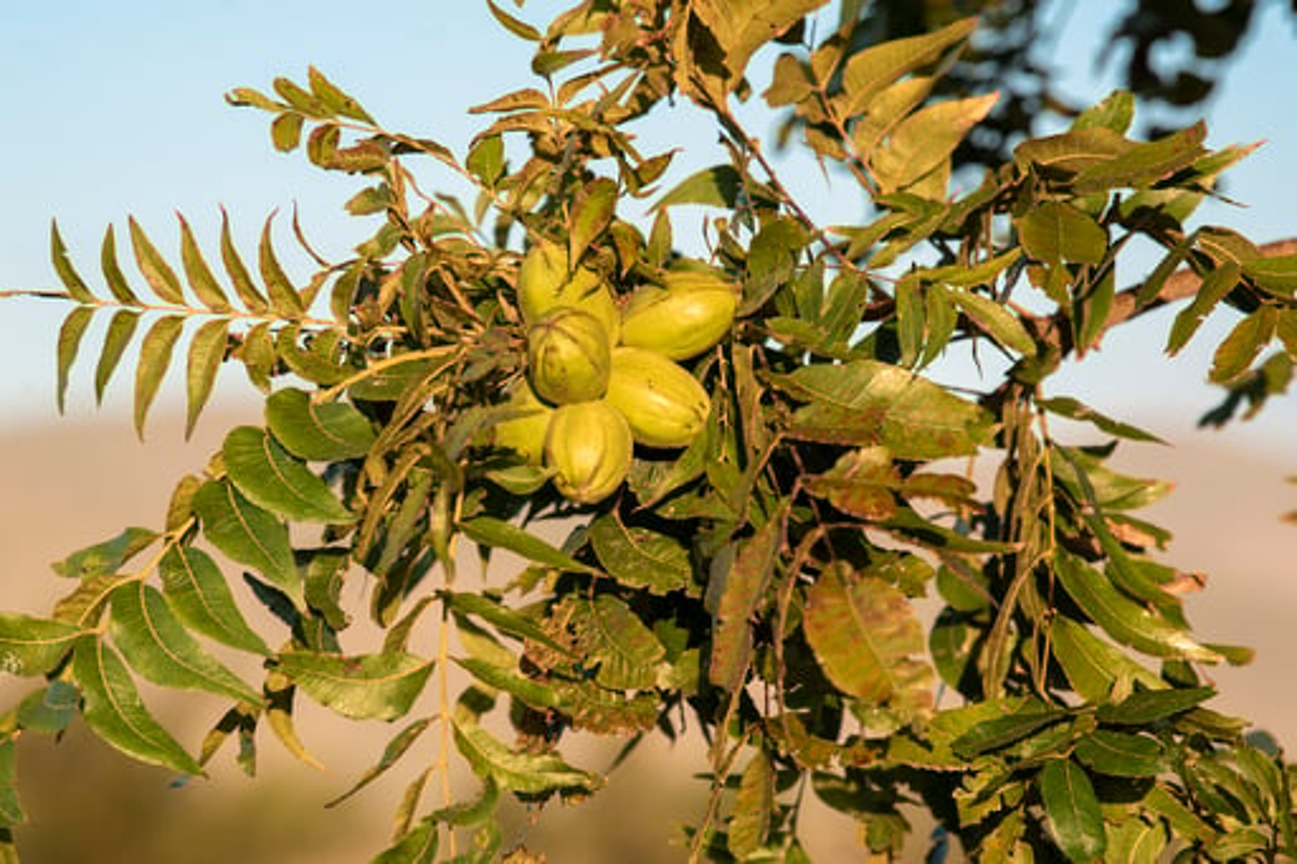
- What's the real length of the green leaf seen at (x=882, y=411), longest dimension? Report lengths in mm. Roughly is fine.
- Roughly 79 mm
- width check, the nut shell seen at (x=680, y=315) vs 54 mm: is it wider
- No
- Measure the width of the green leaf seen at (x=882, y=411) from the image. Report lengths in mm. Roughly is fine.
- Roughly 29 mm
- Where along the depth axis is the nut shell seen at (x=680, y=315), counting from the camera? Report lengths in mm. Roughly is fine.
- Roughly 691 mm
